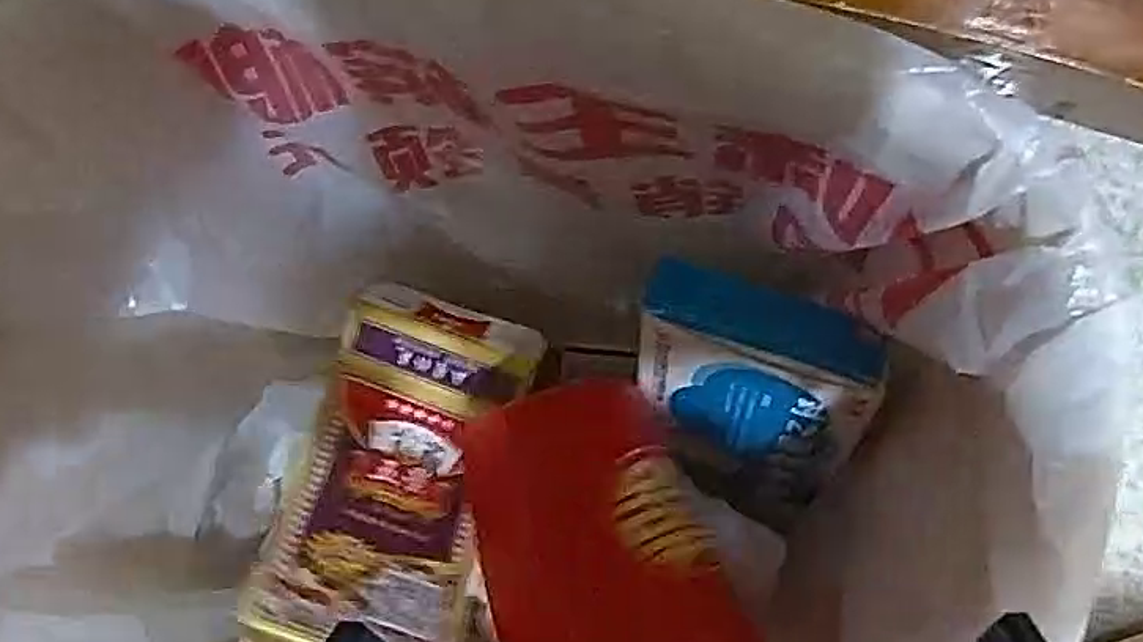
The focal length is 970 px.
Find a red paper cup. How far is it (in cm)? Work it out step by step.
Location: (625, 631)
Opposite edges: (490, 597), (699, 522)
Size in pixels = √((699 − 490)² + (597 − 522)²) = 222 px
Real size ≈ 5.4 cm
Depth = focal length × real size / size in pixels = 970 × 5.4 / 222 = 23.6 cm
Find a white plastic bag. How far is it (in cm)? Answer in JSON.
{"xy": [205, 128], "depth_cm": 19.4}
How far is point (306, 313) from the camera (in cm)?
26.0
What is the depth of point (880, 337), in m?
0.223
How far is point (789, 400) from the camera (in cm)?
23.4
